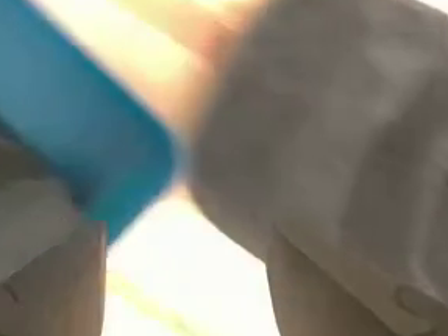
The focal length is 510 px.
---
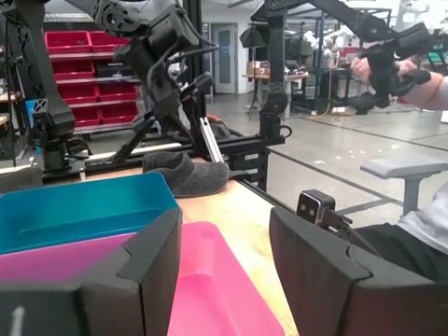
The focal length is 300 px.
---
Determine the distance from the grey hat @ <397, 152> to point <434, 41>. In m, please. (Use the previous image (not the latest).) 0.061 m
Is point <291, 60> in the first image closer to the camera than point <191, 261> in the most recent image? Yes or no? Yes
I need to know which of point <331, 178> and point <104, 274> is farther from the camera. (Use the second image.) Point <331, 178>
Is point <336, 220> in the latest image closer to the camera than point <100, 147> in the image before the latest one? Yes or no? No
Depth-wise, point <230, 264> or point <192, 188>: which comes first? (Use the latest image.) Point <230, 264>
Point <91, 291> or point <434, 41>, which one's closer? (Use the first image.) Point <91, 291>
